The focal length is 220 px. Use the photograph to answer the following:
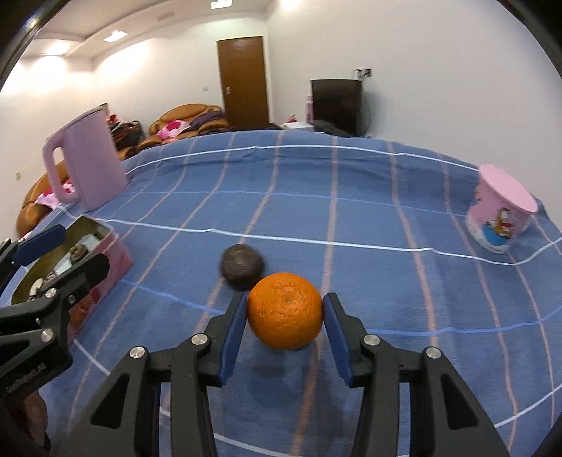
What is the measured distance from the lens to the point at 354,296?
6.36 inches

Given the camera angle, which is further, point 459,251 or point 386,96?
point 386,96

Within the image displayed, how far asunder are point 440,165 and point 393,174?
8.7 cm

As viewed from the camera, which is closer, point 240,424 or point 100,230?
point 240,424

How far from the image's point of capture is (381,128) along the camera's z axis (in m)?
1.235

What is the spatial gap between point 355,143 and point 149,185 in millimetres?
391

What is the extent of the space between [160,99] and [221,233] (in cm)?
438.7

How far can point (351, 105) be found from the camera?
4.115 ft

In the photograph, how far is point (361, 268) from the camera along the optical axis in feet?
0.600

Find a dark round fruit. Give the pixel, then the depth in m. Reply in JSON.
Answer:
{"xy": [242, 268], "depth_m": 0.168}

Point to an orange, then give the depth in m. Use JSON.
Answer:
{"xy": [285, 310], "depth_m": 0.108}

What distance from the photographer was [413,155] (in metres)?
0.267

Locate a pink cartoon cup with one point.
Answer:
[498,214]

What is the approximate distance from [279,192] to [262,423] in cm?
26.8

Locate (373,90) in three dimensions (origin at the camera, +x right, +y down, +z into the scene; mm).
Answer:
(638, -1071, 1145)

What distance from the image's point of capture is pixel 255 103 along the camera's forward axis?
3.643m

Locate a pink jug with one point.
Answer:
(87, 165)

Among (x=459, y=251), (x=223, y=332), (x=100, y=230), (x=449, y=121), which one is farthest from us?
(x=449, y=121)

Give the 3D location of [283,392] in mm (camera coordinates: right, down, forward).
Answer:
(0, 93, 111)

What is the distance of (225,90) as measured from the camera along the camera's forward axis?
328.3 centimetres

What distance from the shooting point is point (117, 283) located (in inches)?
7.16

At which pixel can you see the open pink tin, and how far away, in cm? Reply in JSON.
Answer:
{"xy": [116, 259], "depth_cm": 18.2}
